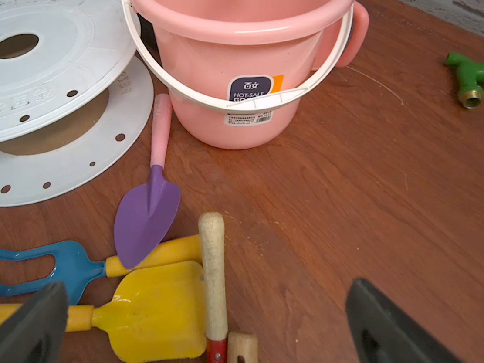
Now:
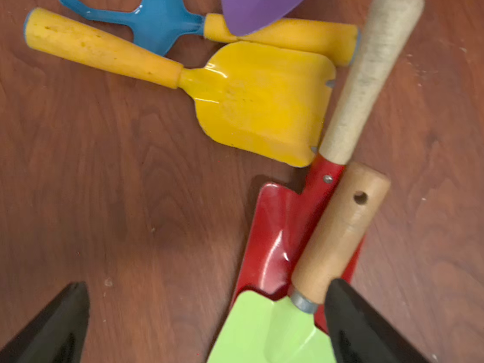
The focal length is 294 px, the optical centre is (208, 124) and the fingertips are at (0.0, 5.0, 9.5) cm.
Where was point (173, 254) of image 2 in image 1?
out of view
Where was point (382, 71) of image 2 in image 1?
[218, 263]
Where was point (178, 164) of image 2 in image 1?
out of view
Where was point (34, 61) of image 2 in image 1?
out of view
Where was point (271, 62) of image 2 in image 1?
[159, 278]
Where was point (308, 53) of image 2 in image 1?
[181, 263]
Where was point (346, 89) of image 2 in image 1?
[206, 281]
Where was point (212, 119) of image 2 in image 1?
[126, 343]
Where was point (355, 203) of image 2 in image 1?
out of view
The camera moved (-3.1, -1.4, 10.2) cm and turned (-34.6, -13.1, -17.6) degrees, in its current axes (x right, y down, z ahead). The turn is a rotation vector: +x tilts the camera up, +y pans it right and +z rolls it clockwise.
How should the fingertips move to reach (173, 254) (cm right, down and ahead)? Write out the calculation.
Match in image 1: out of view, so can't triangulate
Depth by eye ~ 19.7 cm
Right of the camera ~ -2.4 cm
Down from the camera ~ 8.2 cm
Offset = (right, down, depth) - fingertips = (-2.4, 8.2, 19.7) - (0.0, 5.0, 9.5) = (-2.4, 3.2, 10.2) cm
Between the fingers? no
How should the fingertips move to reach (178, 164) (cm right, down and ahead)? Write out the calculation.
Match in image 1: out of view, so can't triangulate
Depth by eye ~ 20.5 cm
Right of the camera ~ -2.1 cm
Down from the camera ~ 2.6 cm
Offset = (right, down, depth) - fingertips = (-2.1, 2.6, 20.5) - (0.0, 5.0, 9.5) = (-2.1, -2.4, 11.0) cm
Between the fingers? no
